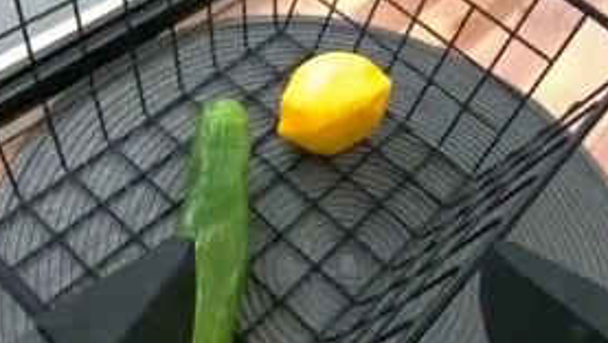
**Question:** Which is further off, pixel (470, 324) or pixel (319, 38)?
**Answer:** pixel (319, 38)

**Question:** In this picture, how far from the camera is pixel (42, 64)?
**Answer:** 39.5cm

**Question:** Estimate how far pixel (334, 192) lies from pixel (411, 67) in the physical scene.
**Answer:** 9.3cm

